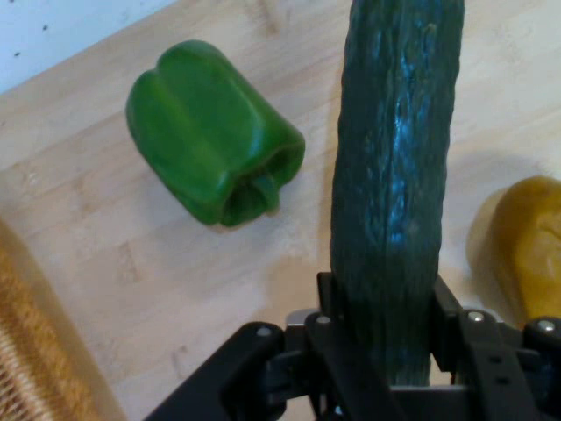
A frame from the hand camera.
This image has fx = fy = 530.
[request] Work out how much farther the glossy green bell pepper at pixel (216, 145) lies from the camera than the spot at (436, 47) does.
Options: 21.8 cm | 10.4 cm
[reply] 10.4 cm
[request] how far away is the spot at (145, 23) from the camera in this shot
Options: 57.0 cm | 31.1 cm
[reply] 31.1 cm
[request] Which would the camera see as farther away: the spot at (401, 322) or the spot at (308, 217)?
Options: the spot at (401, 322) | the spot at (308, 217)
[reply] the spot at (308, 217)
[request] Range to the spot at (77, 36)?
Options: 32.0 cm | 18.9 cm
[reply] 32.0 cm
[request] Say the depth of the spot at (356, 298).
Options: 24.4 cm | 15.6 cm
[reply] 15.6 cm
